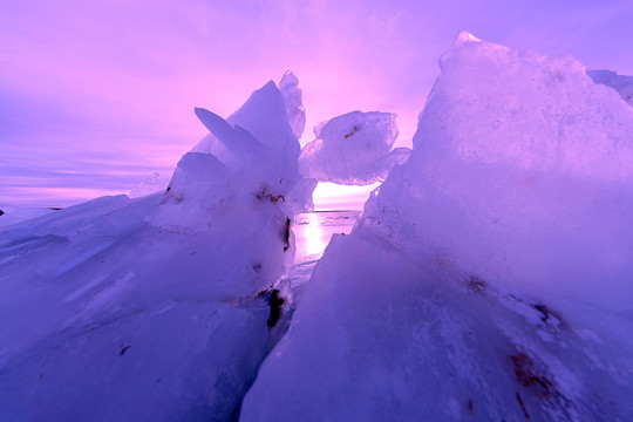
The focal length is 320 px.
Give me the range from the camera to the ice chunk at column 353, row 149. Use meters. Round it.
1.3
